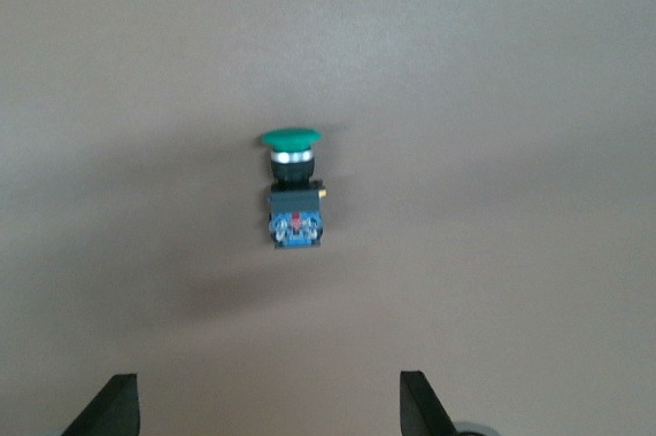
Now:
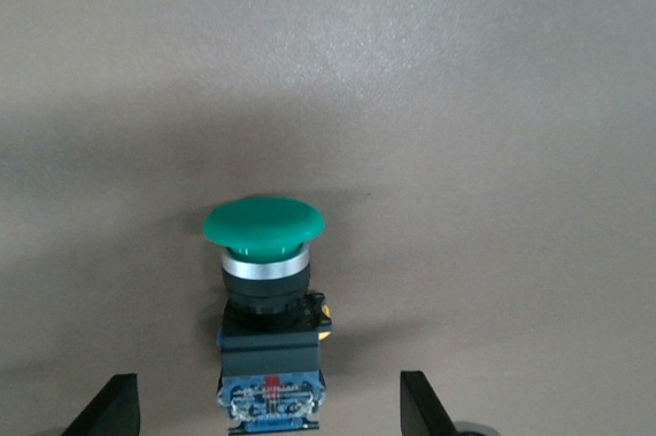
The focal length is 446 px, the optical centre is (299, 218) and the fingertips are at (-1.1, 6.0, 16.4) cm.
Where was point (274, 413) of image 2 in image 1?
[297, 235]
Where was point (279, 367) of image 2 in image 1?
[299, 209]
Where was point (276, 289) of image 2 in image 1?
[296, 167]
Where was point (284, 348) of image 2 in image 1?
[301, 198]
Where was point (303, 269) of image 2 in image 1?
[311, 159]
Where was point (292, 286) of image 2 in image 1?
[305, 166]
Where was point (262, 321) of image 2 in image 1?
[290, 184]
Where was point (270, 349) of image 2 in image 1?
[294, 199]
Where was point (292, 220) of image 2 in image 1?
[304, 133]
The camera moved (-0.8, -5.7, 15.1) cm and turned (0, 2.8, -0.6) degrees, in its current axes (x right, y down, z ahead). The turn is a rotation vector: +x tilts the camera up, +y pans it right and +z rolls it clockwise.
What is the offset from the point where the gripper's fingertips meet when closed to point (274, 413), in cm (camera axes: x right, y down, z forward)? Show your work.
Same point in image 1: (297, 235)
Lens distortion: small
Without the rotation = (297, 235) rotated by (0, -2.8, 0.6) degrees = (275, 235)
Shift in y = 235 − 413 = -178 px
Pixels from centre = 235 − 218 = 17 px
Depth = (focal length × move down − pixels from centre × move ahead) / shift = (446 × (-5.7) − 17 × 15.1) / (-178) = (-2542.2 − 256.7) / (-178) = -2798.9 / (-178) = 15.7 cm
Right of the camera = (x − centre x) × depth / focal length = (274 − 299) × 15.7 / 446 = -0.9 cm
Down from the camera = (y − centre y) × depth / focal length = (413 − 218) × 15.7 / 446 = 6.9 cm
Offset = (right, down, depth) − fingertips = (-0.9, 6.9, 15.7) − (-1.1, 6.0, 16.4) = (0.2, 0.9, -0.7) cm
Is that point where the fingertips would close? yes
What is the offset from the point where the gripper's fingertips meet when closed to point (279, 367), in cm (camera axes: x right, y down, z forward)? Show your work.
Same point in image 1: (299, 209)
Lens distortion: small
Without the rotation = (299, 209) rotated by (0, -2.8, 0.6) degrees = (277, 209)
Shift in y = 209 − 367 = -158 px
Pixels from centre = 209 − 218 = -9 px
Depth = (focal length × move down − pixels from centre × move ahead) / shift = (446 × (-5.7) − (-9) × 15.1) / (-158) = (-2542.2 − (-135.9)) / (-158) = -2406.3 / (-158) = 15.2 cm
Right of the camera = (x − centre x) × depth / focal length = (279 − 299) × 15.2 / 446 = -0.7 cm
Down from the camera = (y − centre y) × depth / focal length = (367 − 218) × 15.2 / 446 = 5.1 cm
Offset = (right, down, depth) − fingertips = (-0.7, 5.1, 15.2) − (-1.1, 6.0, 16.4) = (0.4, -0.9, -1.2) cm
Is that point where the fingertips would close? yes
